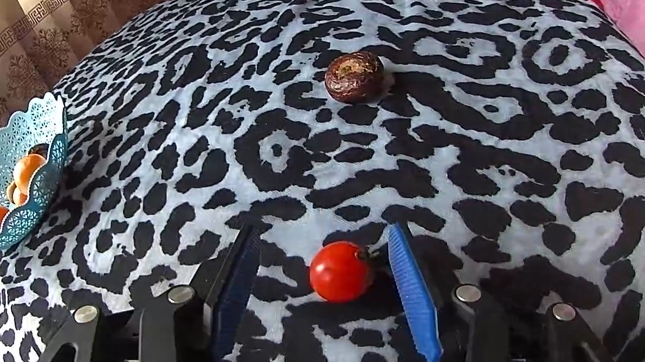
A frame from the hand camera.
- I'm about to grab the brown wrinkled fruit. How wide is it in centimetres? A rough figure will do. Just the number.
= 4
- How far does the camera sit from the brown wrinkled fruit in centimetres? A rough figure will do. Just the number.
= 21
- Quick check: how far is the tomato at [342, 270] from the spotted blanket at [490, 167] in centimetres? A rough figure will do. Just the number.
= 10
